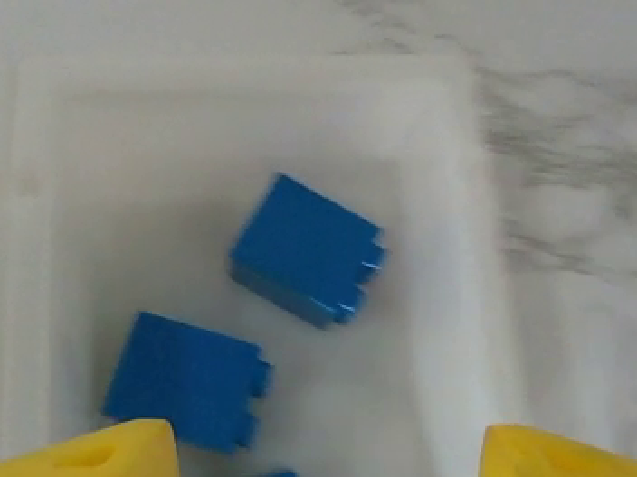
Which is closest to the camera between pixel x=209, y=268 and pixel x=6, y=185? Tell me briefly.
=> Depth-wise, of pixel x=209, y=268 and pixel x=6, y=185, the nearer is pixel x=6, y=185.
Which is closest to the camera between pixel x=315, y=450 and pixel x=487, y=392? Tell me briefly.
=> Depth-wise, of pixel x=315, y=450 and pixel x=487, y=392, the nearer is pixel x=487, y=392.
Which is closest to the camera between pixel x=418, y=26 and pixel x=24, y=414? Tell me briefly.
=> Depth-wise, of pixel x=418, y=26 and pixel x=24, y=414, the nearer is pixel x=24, y=414.
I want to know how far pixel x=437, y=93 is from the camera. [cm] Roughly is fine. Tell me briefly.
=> Measured from the camera, pixel x=437, y=93 is 20 cm away.
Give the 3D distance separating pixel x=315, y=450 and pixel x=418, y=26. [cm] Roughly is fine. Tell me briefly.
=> The estimated distance from pixel x=418, y=26 to pixel x=315, y=450 is 17 cm.
